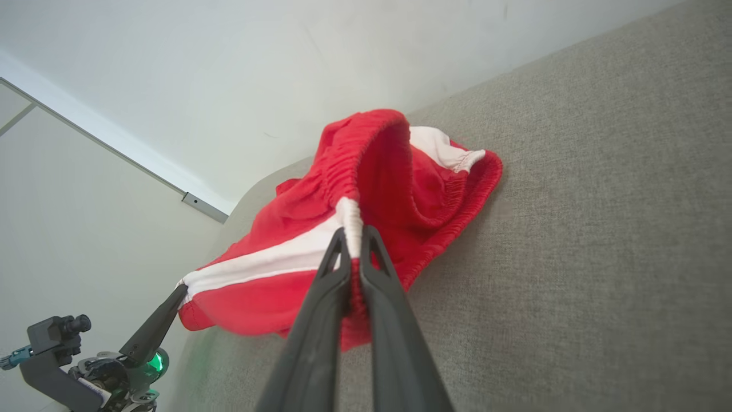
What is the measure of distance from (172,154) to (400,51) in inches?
30.59

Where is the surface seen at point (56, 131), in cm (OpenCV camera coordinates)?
(-91.7, -29.0, 78.4)

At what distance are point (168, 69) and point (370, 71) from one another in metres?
0.448

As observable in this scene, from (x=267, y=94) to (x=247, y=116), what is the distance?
0.321ft

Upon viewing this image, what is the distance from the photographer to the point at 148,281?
0.922 m

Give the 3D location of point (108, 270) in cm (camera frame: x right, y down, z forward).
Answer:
(-81.1, 13.1, 86.0)

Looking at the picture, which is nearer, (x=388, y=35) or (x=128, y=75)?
(x=388, y=35)

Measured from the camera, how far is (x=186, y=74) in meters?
0.588

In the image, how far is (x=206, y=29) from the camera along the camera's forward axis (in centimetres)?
48.8

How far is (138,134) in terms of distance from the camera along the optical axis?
0.822 m

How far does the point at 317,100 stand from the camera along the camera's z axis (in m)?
0.566

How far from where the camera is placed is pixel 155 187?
963 mm

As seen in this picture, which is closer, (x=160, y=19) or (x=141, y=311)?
(x=160, y=19)

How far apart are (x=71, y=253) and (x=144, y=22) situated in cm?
72.2

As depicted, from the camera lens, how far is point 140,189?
3.060 ft

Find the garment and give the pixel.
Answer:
(378, 171)

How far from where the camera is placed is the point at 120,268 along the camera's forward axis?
0.880 metres
